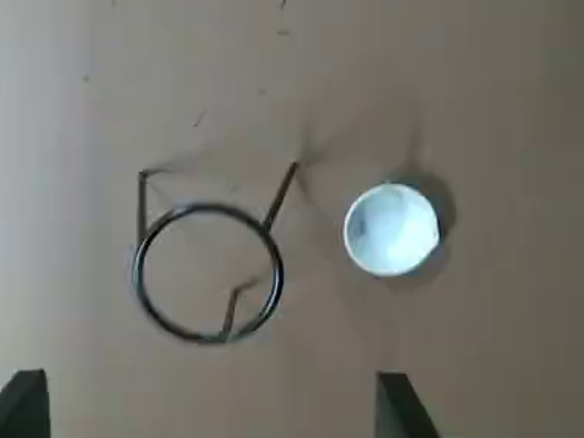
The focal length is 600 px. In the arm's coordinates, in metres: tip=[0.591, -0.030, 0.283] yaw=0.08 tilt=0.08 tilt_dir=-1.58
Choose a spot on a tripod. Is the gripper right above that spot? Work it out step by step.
Tripod: at (209, 265)
Spot straight below the gripper: (240, 174)
Offset right in the image ≈ -0.026 m
Offset up in the image ≈ -0.070 m
Image right, in the arm's axes = (cos(yaw), sin(yaw)) = (cos(0.08), sin(0.08)) = (0.997, 0.080)
Image up, in the arm's axes = (-sin(yaw), cos(yaw)) = (-0.080, 0.997)
Move = offset right * image right + offset up * image up = -0.026 * (0.997, 0.080) + (-0.070) * (-0.080, 0.997) = (-0.020, -0.072) m
Goal = tip + move = (0.591, -0.030) + (-0.020, -0.072) = (0.571, -0.102) m
Distance to move = sqrt((-0.020)^2 + (-0.072)^2) = 0.075 m
Lined up (within 0.02 m)? 0.075 >= 0.02, so no
